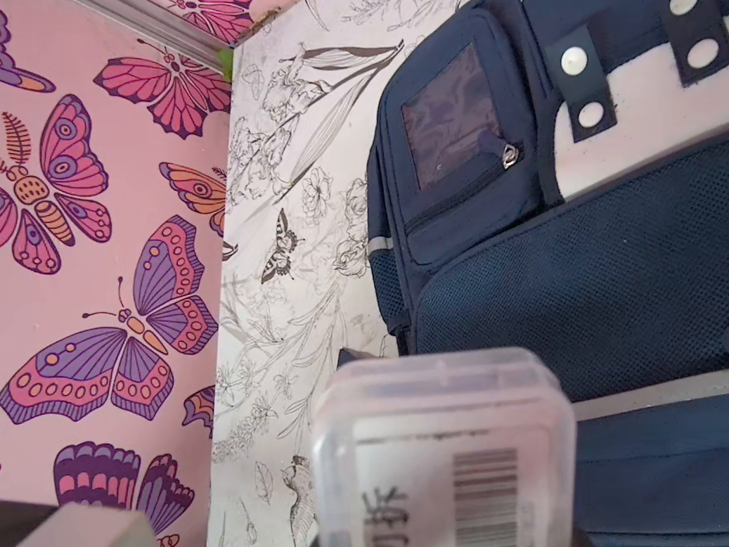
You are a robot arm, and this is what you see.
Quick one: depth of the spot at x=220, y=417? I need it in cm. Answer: 65.8 cm
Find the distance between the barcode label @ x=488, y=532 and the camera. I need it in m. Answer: 0.072 m
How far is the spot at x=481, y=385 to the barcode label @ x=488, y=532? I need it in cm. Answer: 2.2 cm
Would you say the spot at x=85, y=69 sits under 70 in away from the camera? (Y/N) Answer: Y
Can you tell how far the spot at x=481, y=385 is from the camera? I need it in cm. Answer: 7.2 cm
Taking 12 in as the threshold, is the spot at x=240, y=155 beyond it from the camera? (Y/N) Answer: Y
